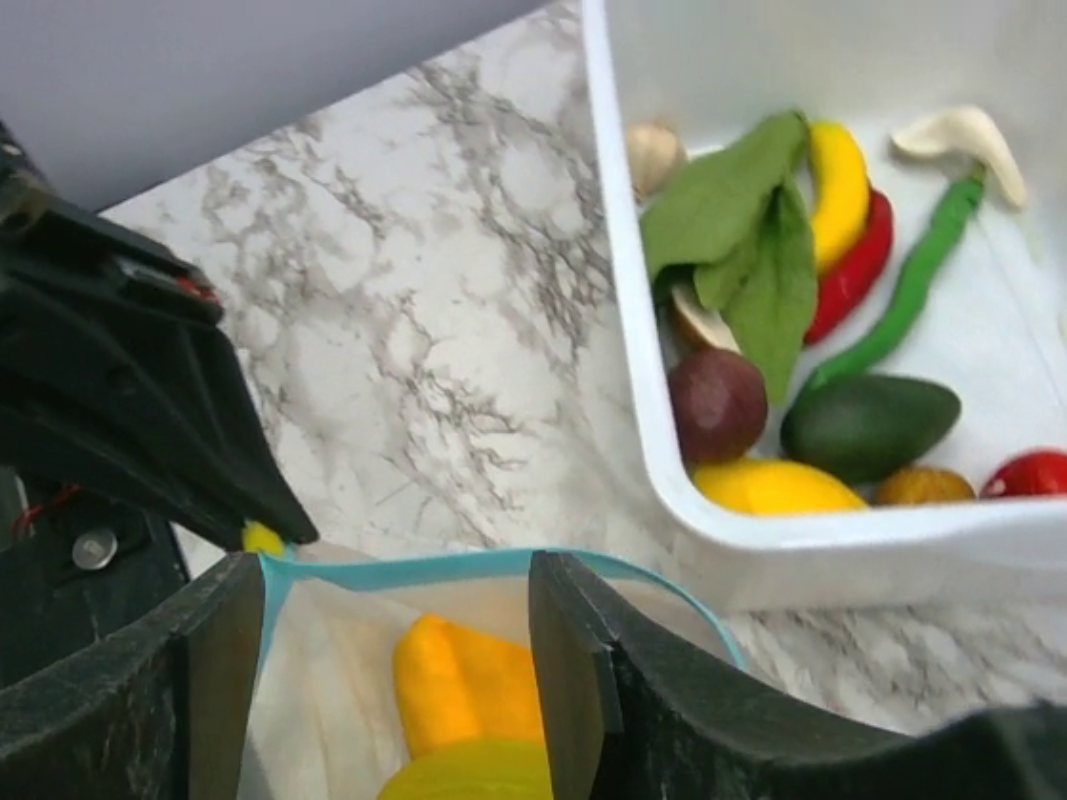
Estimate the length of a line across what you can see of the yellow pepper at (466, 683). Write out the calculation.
True span ≈ 4.4 cm
Edge pixels: (459, 625), (473, 738)
Span in the image = √((473 - 459)² + (738 - 625)²) = 114 px
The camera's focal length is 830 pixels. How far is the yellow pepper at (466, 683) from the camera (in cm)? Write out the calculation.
Distance = focal length · true span / span in the image = 830 · 4.4 / 114 = 32.0 cm
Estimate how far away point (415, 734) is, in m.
0.328
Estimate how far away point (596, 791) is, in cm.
9.8
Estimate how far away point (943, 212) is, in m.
0.537
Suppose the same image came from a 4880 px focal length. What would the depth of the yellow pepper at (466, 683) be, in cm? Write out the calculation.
Distance = focal length · true span / span in the image = 4880 · 4.4 / 114 = 188.4 cm
